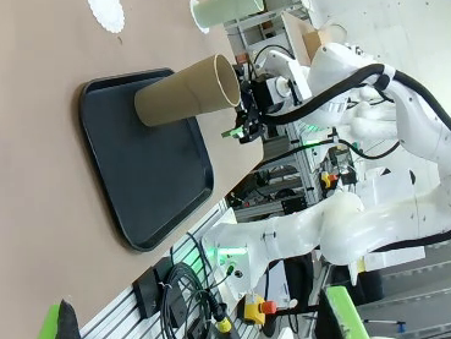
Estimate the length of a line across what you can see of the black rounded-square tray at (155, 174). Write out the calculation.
True size ≈ 26.5 cm
Edge pixels: (121, 76), (175, 227)
Apparent size = √((175 − 121)² + (227 − 76)²) = 160 px
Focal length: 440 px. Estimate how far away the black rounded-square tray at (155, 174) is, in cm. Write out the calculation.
Depth = focal length × true size / apparent size = 440 × 26.5 / 160 = 72.9 cm
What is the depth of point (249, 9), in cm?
100.6
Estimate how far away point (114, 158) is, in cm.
64.6
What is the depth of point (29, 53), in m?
0.541
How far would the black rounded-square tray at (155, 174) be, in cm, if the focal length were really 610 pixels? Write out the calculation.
Depth = focal length × true size / apparent size = 610 × 26.5 / 160 = 101.0 cm
